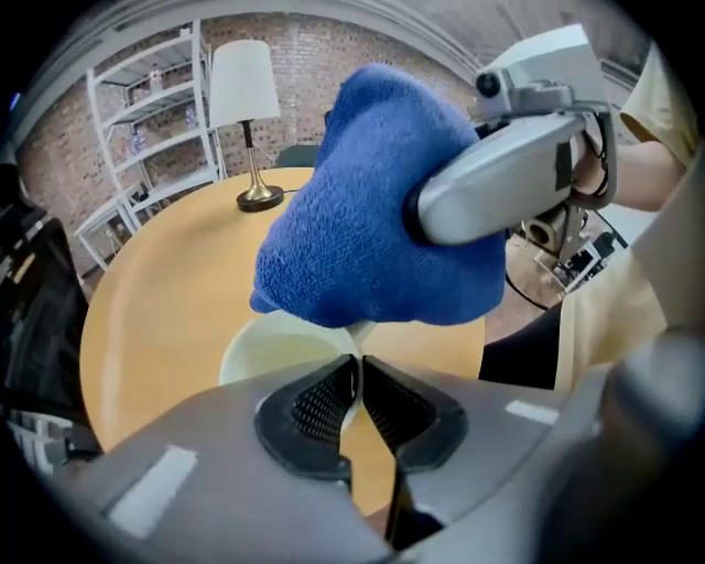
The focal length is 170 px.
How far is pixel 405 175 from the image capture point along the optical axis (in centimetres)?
6.0

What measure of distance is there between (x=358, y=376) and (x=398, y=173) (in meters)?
0.104

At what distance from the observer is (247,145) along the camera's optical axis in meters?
0.283

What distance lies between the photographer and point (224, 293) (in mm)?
210

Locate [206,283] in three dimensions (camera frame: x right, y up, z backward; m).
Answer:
(-0.240, -0.011, -0.216)

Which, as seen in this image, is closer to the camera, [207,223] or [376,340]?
[376,340]

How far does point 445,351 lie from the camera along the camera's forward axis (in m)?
0.185

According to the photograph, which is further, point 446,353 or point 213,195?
point 213,195

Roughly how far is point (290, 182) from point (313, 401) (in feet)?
2.069

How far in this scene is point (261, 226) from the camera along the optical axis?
32.5 centimetres

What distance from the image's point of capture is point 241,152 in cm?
146.8

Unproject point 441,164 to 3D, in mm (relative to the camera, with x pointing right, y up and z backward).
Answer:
(37, 48, -59)

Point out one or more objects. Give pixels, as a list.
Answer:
- pale mug (275, 350)

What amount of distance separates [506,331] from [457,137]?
1526 millimetres

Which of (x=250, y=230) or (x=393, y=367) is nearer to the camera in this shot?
(x=393, y=367)

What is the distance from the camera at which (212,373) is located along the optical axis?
13.9 cm

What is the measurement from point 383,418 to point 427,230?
0.089 metres

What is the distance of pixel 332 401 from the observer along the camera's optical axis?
0.221 feet
